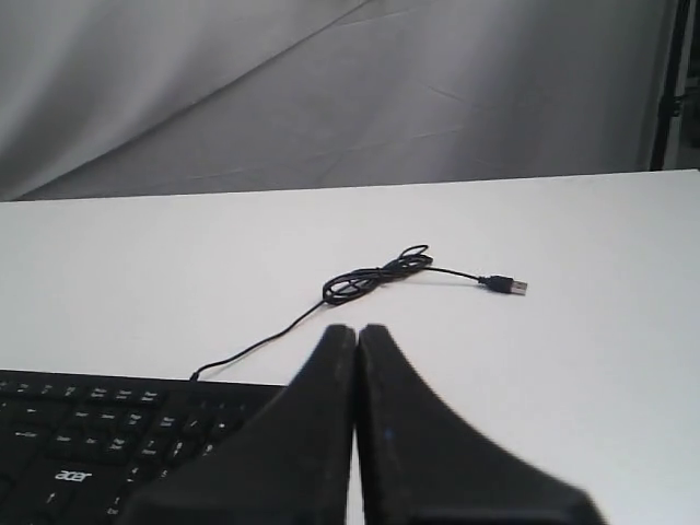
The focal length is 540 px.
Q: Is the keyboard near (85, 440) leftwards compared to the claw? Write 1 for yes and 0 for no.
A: 1
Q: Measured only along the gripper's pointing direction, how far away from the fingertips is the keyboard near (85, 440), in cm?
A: It's 18.2cm.
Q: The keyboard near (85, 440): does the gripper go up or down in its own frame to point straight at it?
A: Go down.
